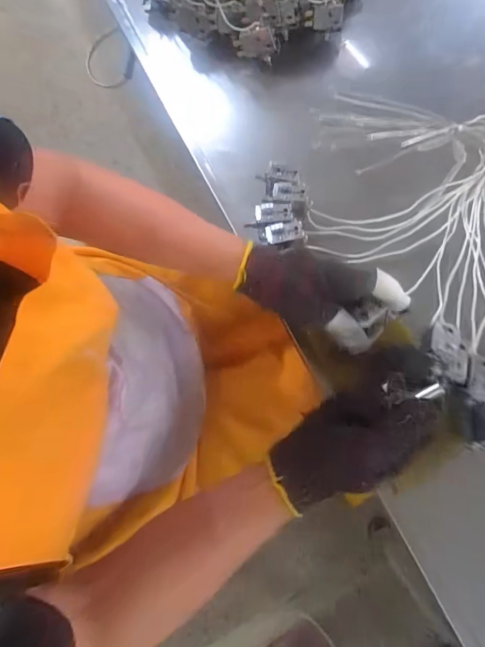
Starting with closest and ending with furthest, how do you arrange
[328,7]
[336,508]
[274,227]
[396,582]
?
1. [274,227]
2. [328,7]
3. [396,582]
4. [336,508]

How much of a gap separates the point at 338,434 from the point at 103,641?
0.666ft

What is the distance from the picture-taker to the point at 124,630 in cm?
31.4

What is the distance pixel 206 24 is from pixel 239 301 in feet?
1.308

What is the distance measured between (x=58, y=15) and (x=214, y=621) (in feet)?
7.923

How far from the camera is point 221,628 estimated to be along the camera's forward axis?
1.134m

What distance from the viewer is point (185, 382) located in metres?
0.456

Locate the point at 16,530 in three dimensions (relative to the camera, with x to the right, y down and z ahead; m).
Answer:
(-0.110, 0.098, 0.239)

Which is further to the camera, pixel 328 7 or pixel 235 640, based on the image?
pixel 235 640

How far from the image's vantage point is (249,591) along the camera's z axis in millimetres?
1169

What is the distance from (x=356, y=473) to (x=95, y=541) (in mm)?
252

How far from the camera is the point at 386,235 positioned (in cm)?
44.0

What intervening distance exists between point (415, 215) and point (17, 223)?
39.6 cm

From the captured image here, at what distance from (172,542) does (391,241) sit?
0.358 metres

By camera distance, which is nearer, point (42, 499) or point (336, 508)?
point (42, 499)

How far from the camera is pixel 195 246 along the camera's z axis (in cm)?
35.1

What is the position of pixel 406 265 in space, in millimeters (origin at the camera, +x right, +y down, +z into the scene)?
(210, -76, 466)

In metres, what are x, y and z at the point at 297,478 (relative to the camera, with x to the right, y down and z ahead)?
(0.047, 0.117, 0.333)

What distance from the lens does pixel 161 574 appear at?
329mm

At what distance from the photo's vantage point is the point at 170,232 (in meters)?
0.347

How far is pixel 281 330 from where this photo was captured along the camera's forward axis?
620 millimetres

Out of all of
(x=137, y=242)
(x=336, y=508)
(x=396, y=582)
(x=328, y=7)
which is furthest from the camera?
(x=336, y=508)

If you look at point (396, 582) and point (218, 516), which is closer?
point (218, 516)
